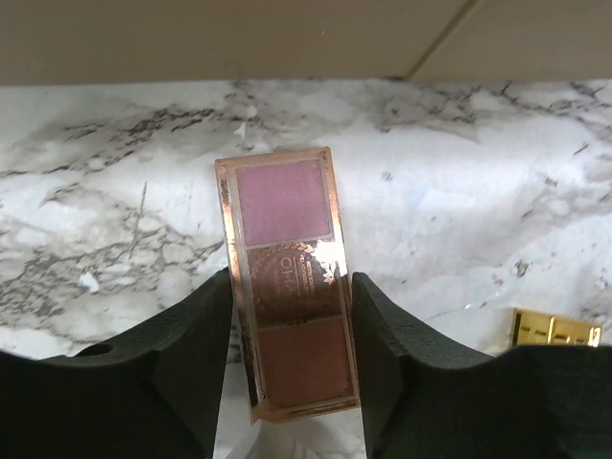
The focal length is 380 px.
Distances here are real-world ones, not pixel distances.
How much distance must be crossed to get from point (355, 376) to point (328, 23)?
126 mm

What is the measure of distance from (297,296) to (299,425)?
54 millimetres

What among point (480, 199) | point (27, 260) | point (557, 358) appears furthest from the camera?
point (480, 199)

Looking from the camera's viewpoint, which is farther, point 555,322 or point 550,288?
point 550,288

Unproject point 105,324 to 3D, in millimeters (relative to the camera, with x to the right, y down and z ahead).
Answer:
(-81, 36, 148)

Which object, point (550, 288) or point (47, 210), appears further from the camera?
point (550, 288)

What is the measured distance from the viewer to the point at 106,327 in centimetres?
14.8

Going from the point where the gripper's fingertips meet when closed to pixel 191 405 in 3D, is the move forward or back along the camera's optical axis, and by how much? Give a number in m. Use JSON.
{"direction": "back", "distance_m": 0.052}

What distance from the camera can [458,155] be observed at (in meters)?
0.169

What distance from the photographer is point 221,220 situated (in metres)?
0.155

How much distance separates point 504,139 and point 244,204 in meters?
0.123

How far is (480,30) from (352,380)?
0.433 ft

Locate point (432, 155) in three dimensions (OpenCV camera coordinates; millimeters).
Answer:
(55, -35, 167)

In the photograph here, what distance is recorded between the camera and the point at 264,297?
14.9 cm

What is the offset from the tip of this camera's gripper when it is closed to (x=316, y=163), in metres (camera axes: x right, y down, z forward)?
(0.010, -0.048, 0.005)

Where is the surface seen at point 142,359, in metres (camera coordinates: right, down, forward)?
(-0.031, 0.023, 0.069)

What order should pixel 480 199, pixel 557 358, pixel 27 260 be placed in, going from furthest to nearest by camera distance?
1. pixel 480 199
2. pixel 27 260
3. pixel 557 358

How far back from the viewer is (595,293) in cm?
17.4

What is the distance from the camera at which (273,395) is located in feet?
0.481

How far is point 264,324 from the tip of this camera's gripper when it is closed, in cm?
2.0

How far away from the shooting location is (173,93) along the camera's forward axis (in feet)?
0.509

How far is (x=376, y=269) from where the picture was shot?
162mm

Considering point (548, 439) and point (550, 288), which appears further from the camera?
point (550, 288)

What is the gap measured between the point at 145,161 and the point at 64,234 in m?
0.043

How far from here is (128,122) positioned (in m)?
0.152

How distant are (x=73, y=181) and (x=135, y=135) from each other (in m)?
0.031

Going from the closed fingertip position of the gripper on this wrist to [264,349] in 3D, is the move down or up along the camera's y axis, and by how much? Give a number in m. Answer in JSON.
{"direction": "down", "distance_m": 0.027}
